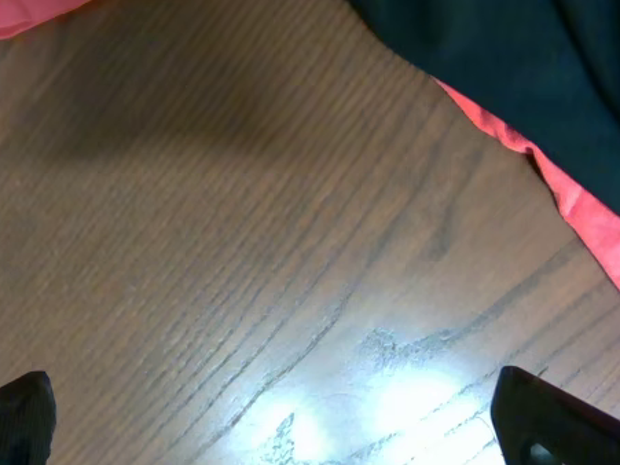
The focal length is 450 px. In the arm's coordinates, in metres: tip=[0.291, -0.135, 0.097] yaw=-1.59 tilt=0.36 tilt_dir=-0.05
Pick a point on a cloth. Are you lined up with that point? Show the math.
Cloth: pixel (586, 68)
Spot straight below the gripper: (267, 303)
Gap right in the image ≈ 0.129 m
Gap up in the image ≈ 0.100 m
Image right, in the arm's axes = (cos(yaw), sin(yaw)) = (cos(-1.59), sin(-1.59)) = (-0.019, -1.000)
Image up, in the arm's axes = (-sin(yaw), cos(yaw)) = (1.000, -0.019)
Move = gap right * image right + gap up * image up = 0.129 * (-0.019, -1.000) + 0.100 * (1.000, -0.019) = (0.098, -0.131) m
New position = tip + move = (0.291, -0.135) + (0.098, -0.131) = (0.389, -0.266) m
Length of the move = sqrt(0.098^2 + (-0.131)^2) = 0.164 m
Lined up (within 0.02 m)? 0.164 >= 0.02, so no
